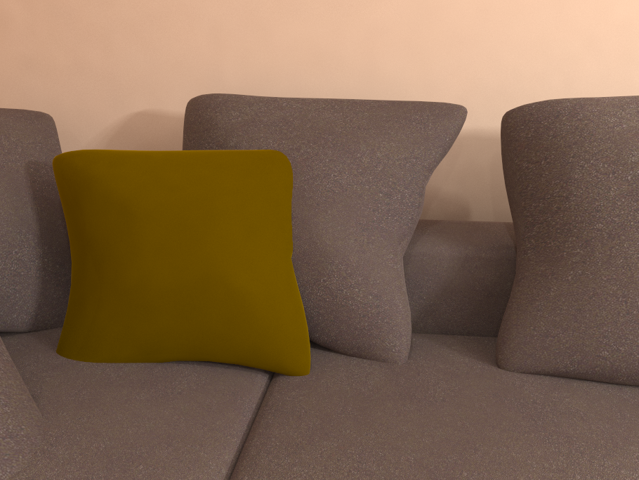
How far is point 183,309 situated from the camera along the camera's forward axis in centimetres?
128

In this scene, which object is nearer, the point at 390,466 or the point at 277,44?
the point at 390,466

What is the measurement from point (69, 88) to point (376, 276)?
1.22 metres

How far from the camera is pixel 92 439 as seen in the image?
3.45 feet

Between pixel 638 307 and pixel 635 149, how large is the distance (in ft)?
1.03

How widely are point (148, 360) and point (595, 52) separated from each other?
1440 millimetres

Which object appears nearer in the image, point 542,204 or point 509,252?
point 542,204

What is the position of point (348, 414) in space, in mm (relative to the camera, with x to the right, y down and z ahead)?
(54, 322, 1154)

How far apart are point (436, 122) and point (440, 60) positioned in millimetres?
392

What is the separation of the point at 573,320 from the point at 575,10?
3.09 ft

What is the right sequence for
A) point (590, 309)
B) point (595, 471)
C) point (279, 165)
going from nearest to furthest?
point (595, 471) < point (590, 309) < point (279, 165)

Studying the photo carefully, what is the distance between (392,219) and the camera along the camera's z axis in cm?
142

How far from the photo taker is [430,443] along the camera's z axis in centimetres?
104

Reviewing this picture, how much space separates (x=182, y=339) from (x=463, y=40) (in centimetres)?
115

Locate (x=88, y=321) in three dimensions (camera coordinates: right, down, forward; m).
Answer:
(-0.49, 0.17, 1.32)

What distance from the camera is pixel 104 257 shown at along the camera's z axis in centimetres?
132

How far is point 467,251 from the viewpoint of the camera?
4.88ft

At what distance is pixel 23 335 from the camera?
1463mm

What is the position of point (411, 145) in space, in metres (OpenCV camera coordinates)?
(0.22, -0.22, 1.46)

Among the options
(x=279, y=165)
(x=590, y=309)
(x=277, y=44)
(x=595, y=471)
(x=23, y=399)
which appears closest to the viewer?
(x=595, y=471)

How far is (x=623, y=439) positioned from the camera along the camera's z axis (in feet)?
3.45

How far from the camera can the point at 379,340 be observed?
1356 mm

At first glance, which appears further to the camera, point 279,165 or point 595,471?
point 279,165
